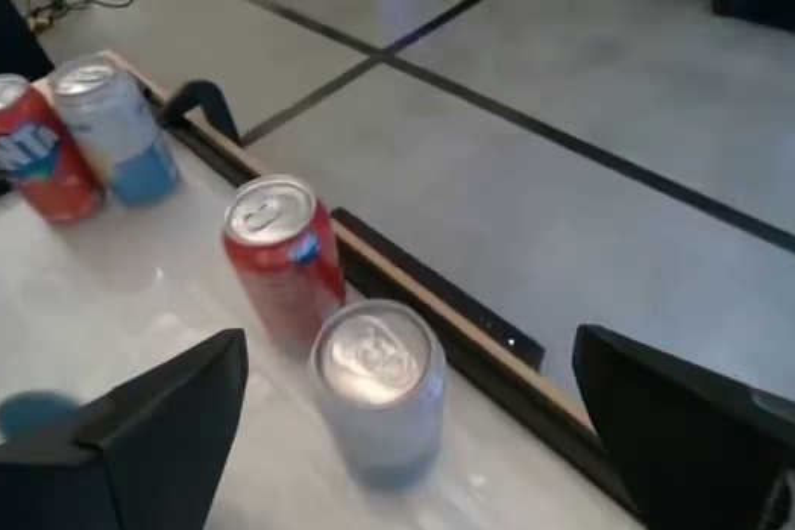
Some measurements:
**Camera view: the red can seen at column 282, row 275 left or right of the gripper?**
left

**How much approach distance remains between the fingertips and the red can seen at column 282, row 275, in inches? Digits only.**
6.9

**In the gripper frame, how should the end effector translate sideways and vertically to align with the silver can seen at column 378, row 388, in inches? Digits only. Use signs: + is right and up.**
[-0.3, -3.0]

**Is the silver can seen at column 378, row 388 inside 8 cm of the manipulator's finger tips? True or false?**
false

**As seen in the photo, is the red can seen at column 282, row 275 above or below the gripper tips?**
above

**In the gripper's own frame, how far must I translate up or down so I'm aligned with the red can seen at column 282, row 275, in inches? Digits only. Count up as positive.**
-1.8

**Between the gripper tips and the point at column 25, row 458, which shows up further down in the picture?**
the point at column 25, row 458

